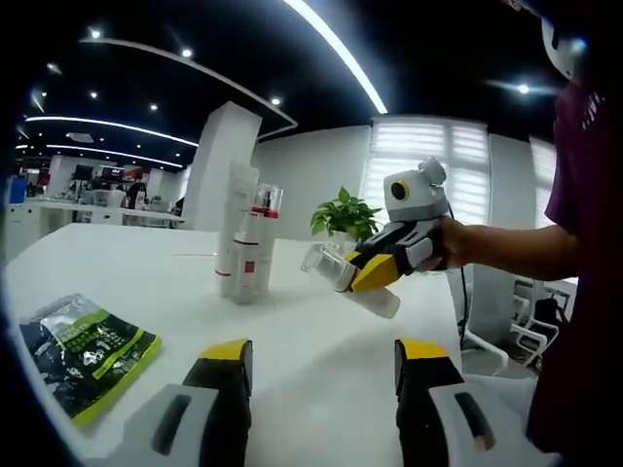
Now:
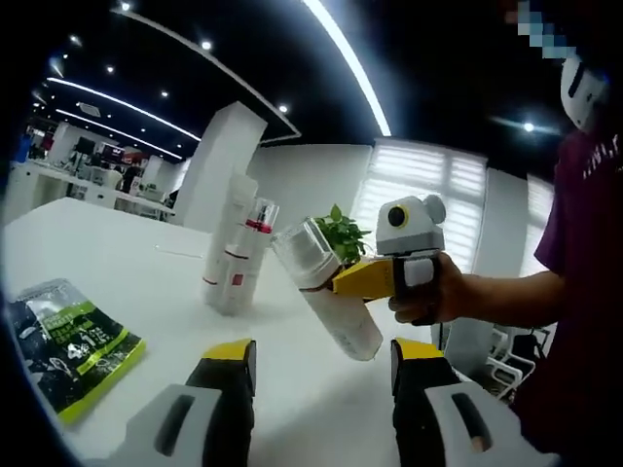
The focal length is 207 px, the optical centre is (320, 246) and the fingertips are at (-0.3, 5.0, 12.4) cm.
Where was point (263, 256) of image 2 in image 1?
[273, 241]
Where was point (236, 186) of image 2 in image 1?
[237, 176]
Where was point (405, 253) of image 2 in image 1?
[411, 222]
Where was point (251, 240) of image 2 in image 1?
[259, 226]
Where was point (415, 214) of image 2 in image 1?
[415, 186]
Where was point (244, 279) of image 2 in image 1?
[257, 266]
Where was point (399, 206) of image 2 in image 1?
[399, 182]
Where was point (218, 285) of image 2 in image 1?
[231, 276]
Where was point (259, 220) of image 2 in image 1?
[265, 206]
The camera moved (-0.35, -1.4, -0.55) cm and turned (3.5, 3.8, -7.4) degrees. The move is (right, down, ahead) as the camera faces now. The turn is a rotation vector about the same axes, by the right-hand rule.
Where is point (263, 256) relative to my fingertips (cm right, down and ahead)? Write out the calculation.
In image 1: (273, 241)
Lens distortion: small
Without the rotation = (273, 241) rotated by (-3.5, -3.8, 7.4) degrees = (259, 247)
Shift in y = 247 - 256 = -9 px, too small to triangulate
Depth ≈ 28.2 cm
Right of the camera ≈ -8.0 cm
Down from the camera ≈ 1.4 cm
From the fingertips = (right, down, depth) - fingertips = (-8.0, 1.4, 28.2) - (-0.3, 5.0, 12.4) = (-7.7, -3.6, 15.8) cm
Is that point where the fingertips would close? no
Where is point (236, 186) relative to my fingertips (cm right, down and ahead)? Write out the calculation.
In image 1: (237, 176)
Lens distortion: too large to triangulate
Depth ≈ 24.7 cm
Right of the camera ≈ -11.1 cm
Down from the camera ≈ -7.9 cm
From the fingertips = (right, down, depth) - fingertips = (-11.1, -7.9, 24.7) - (-0.3, 5.0, 12.4) = (-10.8, -12.9, 12.3) cm
Is that point where the fingertips would close? no
